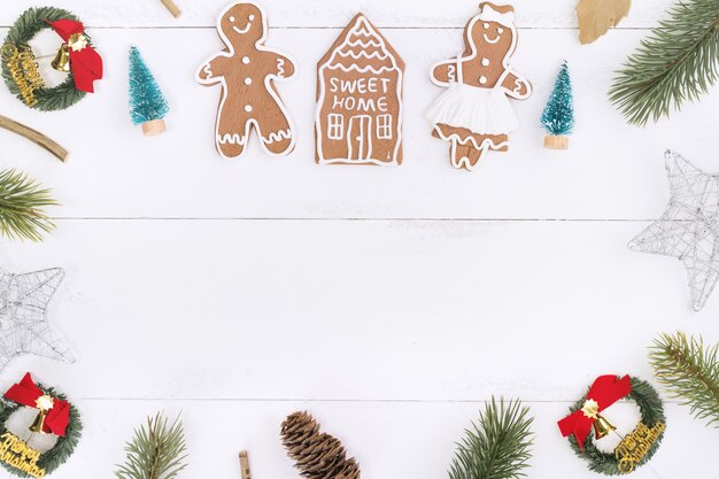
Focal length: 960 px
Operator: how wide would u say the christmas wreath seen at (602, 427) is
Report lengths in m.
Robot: Looks like 0.064 metres.
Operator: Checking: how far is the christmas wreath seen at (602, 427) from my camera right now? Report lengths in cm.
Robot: Around 64.2 centimetres.
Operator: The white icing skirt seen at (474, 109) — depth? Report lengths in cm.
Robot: I'd estimate 64.2 centimetres.
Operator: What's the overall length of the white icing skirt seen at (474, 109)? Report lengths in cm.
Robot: 5.7 centimetres end to end.
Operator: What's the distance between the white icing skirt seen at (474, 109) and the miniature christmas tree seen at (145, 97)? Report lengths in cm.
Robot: About 22.0 centimetres.
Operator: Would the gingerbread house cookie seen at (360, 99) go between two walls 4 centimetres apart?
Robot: nope
